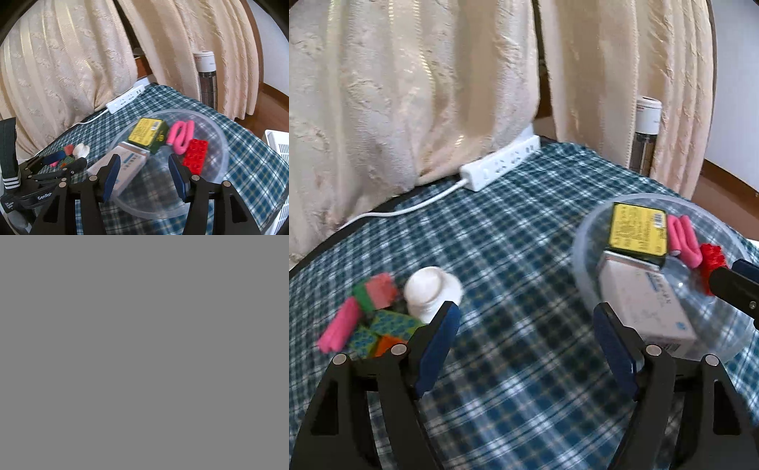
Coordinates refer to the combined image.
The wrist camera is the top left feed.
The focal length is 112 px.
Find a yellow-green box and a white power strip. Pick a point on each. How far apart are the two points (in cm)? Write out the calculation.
Yellow-green box: at (147, 132), depth: about 21.1 cm
White power strip: at (126, 99), depth: about 45.3 cm
Offset in the image plane: about 15.1 cm
Depth offset = 45.3 - 21.1 = 24.2 cm
Distance = sqrt(offset in the image plane^2 + depth offset^2) = sqrt(15.1^2 + 24.2^2) = 28.5 cm
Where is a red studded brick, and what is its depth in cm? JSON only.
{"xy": [196, 156], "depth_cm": 15.3}
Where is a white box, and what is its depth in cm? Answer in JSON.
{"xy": [124, 164], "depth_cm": 17.0}
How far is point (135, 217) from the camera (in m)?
0.128
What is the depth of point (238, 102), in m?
0.808
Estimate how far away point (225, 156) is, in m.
0.122
